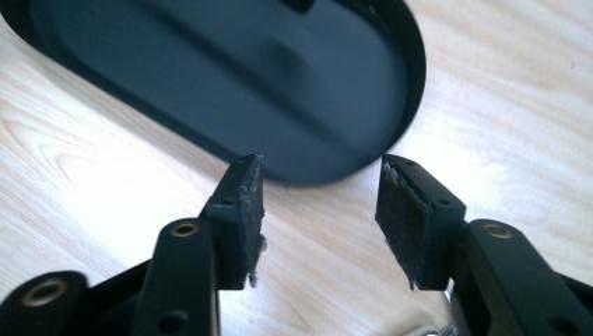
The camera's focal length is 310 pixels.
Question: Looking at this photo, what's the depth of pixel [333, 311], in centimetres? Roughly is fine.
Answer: around 19 cm

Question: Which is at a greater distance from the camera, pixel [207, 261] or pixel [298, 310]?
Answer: pixel [298, 310]

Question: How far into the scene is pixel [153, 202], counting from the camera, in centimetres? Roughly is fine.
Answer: around 20 cm

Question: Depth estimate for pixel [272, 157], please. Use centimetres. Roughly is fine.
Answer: around 21 cm

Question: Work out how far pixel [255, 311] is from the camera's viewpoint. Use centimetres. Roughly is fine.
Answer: around 19 cm

